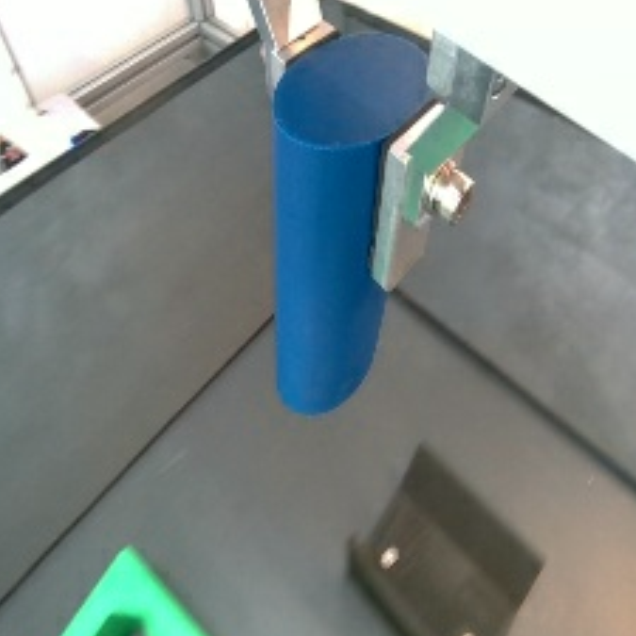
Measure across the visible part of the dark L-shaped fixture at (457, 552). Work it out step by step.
True span ≈ 11.3 cm
Edges: (392, 620), (494, 514)
Span in the image = √((494 − 392)² + (620 − 514)²) = 147 px
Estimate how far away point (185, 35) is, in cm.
93.2
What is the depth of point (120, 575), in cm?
34.6
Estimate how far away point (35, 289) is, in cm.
39.8
